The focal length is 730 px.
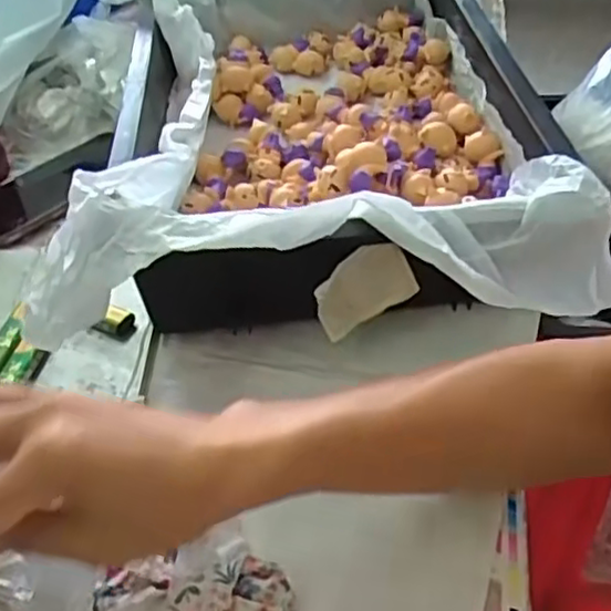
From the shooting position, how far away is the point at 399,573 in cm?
38.3

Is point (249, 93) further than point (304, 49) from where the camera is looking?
No

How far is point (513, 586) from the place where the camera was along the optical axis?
384 millimetres

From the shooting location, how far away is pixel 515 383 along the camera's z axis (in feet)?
1.18

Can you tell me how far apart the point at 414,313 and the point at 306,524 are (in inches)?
6.64

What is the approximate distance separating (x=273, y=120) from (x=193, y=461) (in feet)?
1.37

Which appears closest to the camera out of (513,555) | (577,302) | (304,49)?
(513,555)

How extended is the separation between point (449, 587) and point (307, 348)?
0.18 meters

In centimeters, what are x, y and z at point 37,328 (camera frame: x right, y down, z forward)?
(-15.3, 1.2, 41.7)

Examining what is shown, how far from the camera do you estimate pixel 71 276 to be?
43.7 centimetres

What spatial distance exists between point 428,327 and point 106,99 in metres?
0.42

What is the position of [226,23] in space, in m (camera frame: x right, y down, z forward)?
(-0.084, -0.301, 0.759)

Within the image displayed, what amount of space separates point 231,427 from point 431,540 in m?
0.13

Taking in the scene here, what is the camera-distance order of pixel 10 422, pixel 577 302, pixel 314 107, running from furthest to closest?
1. pixel 314 107
2. pixel 577 302
3. pixel 10 422

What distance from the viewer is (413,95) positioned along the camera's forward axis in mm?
664

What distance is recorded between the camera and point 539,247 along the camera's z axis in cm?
43.1

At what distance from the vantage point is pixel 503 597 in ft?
1.24

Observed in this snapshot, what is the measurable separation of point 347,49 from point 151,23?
0.641ft

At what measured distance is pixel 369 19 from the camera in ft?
2.49

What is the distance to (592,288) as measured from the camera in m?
0.44

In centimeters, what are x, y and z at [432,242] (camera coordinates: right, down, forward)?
(7.3, -3.6, 42.0)

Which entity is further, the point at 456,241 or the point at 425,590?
the point at 456,241
